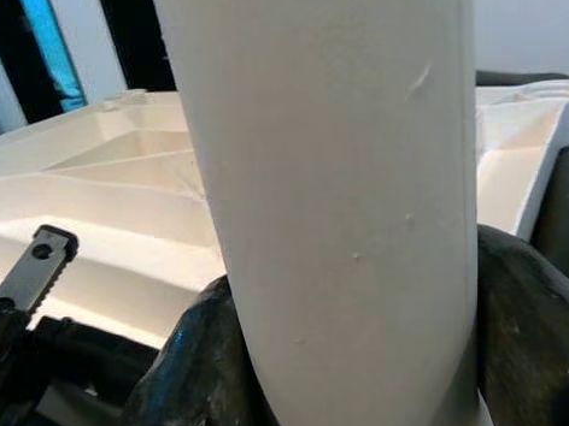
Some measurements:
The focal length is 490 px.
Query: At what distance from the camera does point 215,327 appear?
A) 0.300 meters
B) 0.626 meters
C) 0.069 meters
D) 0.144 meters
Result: C
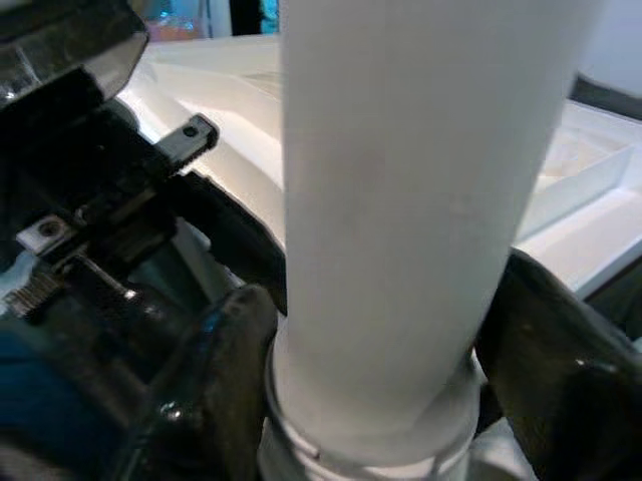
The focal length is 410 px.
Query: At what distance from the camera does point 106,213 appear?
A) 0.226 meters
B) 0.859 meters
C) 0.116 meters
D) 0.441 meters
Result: C
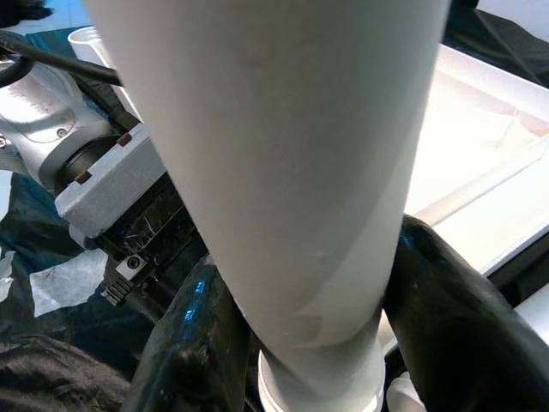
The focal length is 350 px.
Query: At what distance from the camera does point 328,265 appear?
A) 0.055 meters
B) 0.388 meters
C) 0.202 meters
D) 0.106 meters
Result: A
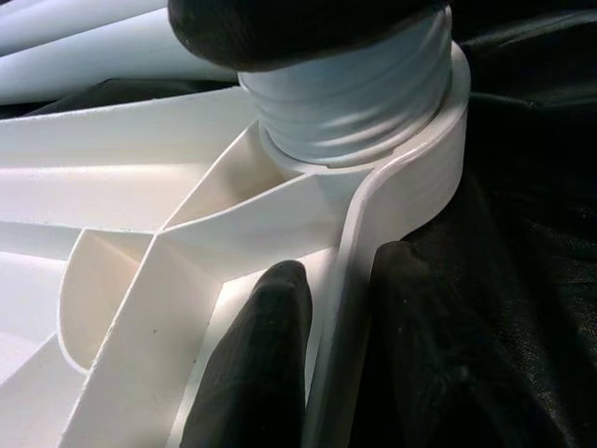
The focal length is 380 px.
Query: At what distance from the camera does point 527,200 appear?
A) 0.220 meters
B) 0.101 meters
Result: B
